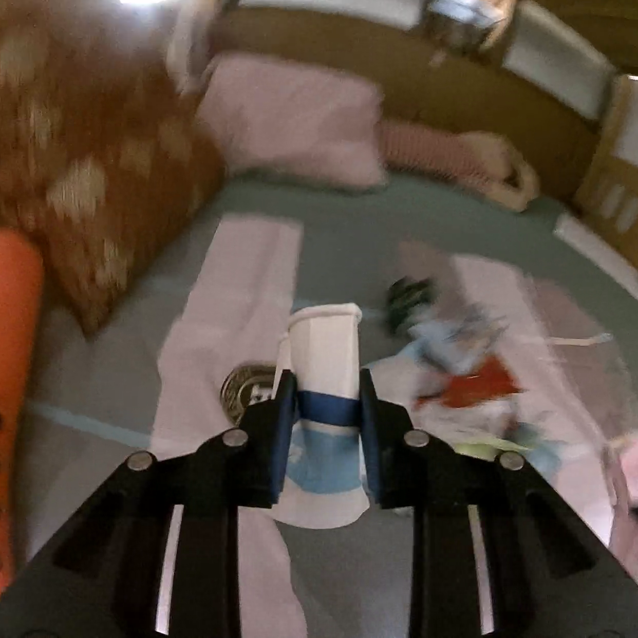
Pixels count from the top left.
the white paper cup near (324,342)_width:
2.4cm
the brown patterned cushion near (93,156) camera distance:
25.7cm
farther item, the pink pillow near (301,119) vs the white paper cup near (324,342):
the pink pillow
